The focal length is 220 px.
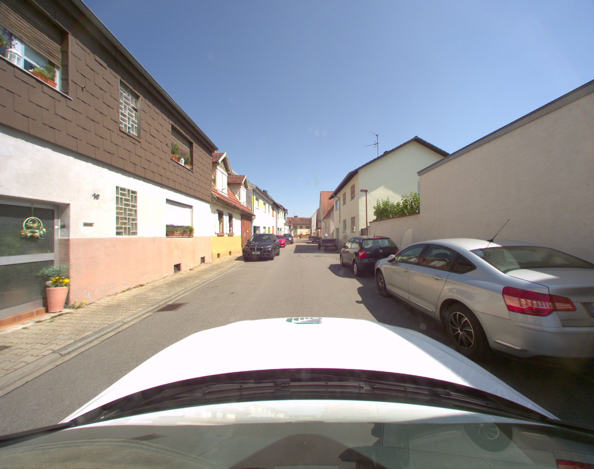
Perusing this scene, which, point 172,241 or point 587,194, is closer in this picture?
point 587,194

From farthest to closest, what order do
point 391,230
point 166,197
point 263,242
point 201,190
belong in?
point 263,242 > point 391,230 > point 201,190 > point 166,197

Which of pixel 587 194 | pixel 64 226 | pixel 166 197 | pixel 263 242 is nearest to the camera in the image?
pixel 587 194

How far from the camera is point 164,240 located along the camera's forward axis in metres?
7.55

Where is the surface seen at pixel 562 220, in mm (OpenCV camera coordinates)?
(4757, -224, 4044)

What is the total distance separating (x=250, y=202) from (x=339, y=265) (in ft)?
43.6

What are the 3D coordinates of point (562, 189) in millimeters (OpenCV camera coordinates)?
(4745, -782, 4045)

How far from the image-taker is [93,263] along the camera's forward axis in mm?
4908

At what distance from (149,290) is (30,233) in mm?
2685

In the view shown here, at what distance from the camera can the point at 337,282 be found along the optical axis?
23.1 ft

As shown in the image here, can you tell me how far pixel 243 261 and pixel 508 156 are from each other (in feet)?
37.5

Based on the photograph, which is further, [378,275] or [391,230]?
[391,230]

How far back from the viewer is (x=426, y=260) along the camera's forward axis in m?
3.99

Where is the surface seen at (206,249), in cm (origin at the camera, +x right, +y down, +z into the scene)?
(-471, 80, 1106)

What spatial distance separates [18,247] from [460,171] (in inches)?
401

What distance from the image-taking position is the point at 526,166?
4.67 meters

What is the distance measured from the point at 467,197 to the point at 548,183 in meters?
2.06

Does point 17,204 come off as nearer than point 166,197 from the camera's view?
Yes

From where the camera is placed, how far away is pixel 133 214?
20.7 feet

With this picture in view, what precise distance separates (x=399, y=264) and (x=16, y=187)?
6.90m

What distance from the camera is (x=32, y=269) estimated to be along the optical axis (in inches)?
159

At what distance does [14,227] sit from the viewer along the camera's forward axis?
378 centimetres

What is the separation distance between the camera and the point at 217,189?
44.5ft
